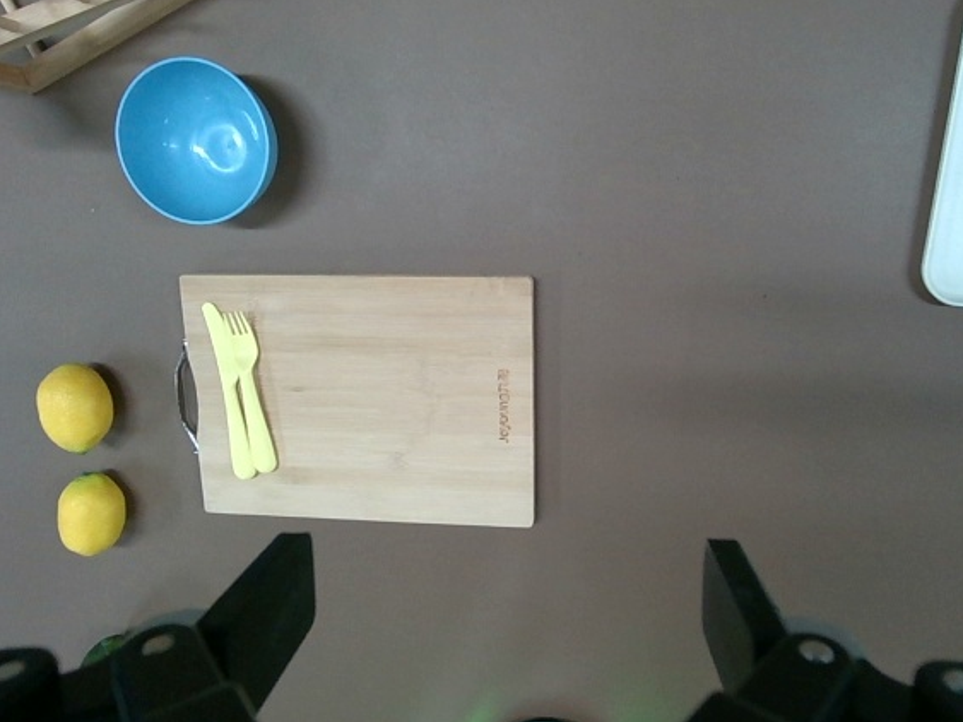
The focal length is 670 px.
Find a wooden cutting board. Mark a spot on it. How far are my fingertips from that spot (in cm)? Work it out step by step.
Where the fingertips would meet: at (509, 576), depth ≈ 16.4 cm
Wooden cutting board: at (395, 382), depth ≈ 61.3 cm
Forward = object depth − fingertip depth = 61.3 − 16.4 = 44.9 cm
Right of the fingertips ≈ -13.3 cm
Down from the fingertips ≈ -1.0 cm
Total distance = √(forward² + right² + down²) = √(44.9² + (-13.3)² + (-1.0)²) = 46.8 cm
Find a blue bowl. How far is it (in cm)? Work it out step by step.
Pixel: (197, 146)
Opposite edges: (139, 194), (247, 86)
Apparent size = √((247 − 139)² + (194 − 86)²) = 153 px
True size ≈ 13.1 cm
Distance = focal length × true size ÷ apparent size = 670 × 13.1 ÷ 153 = 57.4 cm
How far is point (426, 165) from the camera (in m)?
0.585
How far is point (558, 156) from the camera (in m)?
0.575
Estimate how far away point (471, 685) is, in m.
0.678
